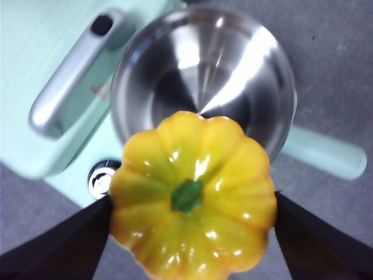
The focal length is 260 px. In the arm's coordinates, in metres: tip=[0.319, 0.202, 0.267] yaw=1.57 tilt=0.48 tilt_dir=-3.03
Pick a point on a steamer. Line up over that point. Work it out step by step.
Steamer: at (204, 76)
Spot straight below the gripper: (193, 202)
Gap right in the image ≈ 0.005 m
Gap up in the image ≈ 0.108 m
Image right, in the arm's axes = (cos(yaw), sin(yaw)) = (cos(1.57), sin(1.57)) = (0.001, 1.000)
Image up, in the arm's axes = (-sin(yaw), cos(yaw)) = (-1.000, 0.001)
Move = gap right × image right + gap up × image up = 0.005 × (0.001, 1.000) + 0.108 × (-1.000, 0.001) = (-0.108, 0.005) m
New position = tip + move = (0.319, 0.202) + (-0.108, 0.005) = (0.211, 0.207) m
Length of the move = √((-0.108)² + 0.005²) = 0.108 m
Lined up before the move (within 0.02 m)? 0.108 ≥ 0.02, so no
